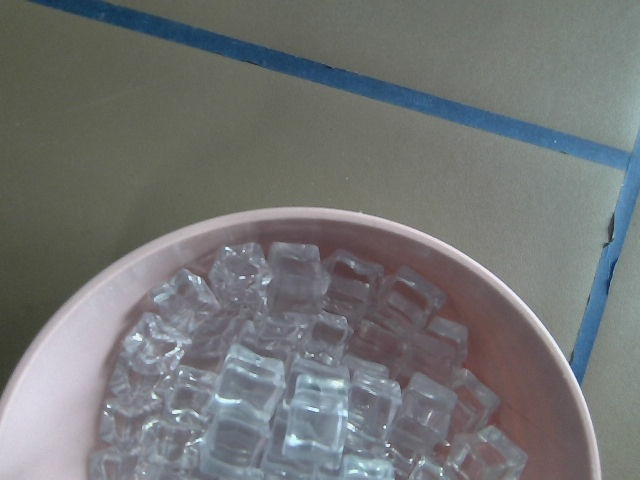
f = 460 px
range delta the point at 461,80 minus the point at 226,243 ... 6.9 cm.
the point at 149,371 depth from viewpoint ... 19.3 cm.
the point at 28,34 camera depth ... 23.1 cm.
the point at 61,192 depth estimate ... 23.6 cm.
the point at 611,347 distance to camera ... 25.3 cm.
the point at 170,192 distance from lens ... 23.8 cm.
